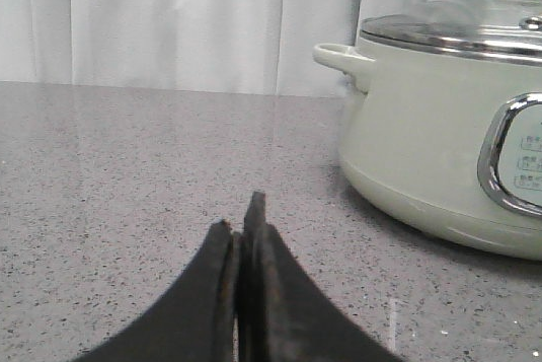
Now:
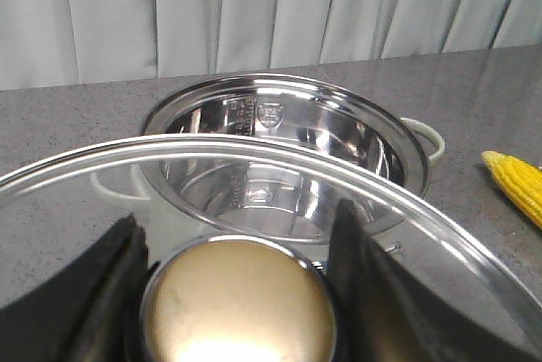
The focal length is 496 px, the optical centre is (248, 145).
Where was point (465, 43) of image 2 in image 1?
out of view
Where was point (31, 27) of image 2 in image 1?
[246, 36]
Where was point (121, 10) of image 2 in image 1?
[324, 26]
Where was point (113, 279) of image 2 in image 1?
on the gripper
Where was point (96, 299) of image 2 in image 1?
on the gripper
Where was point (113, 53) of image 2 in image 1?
[311, 68]
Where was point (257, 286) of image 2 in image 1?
out of view
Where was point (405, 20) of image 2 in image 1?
out of view
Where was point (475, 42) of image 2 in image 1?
out of view
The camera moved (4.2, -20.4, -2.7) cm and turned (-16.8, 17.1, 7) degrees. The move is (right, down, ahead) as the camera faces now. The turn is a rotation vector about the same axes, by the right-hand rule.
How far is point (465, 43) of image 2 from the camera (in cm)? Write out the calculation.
Same point in image 1: out of view, so can't triangulate
Depth by eye ≈ 96.3 cm
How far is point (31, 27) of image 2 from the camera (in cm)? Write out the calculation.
Same point in image 1: (246, 36)
Lens distortion: small
Without the rotation = (246, 36) rotated by (16.8, -17.1, -7) degrees = (56, -133)
Shift in y = -133 - 27 = -160 px
Pixels from centre = -133 - 145 = -278 px
Depth = (focal length * move down - pixels from centre * move ahead) / shift = (496 * (-20.4) - (-278) * (-2.7)) / (-160) = (-10118.4 - 750.6) / (-160) = -10869 / (-160) = 67.9 cm
